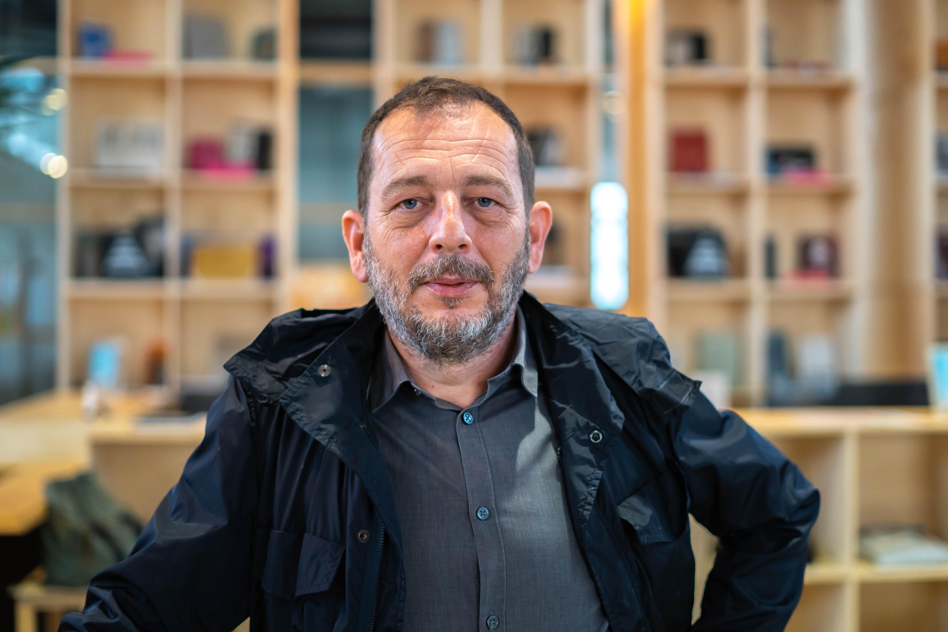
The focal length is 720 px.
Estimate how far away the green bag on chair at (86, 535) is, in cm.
193.1
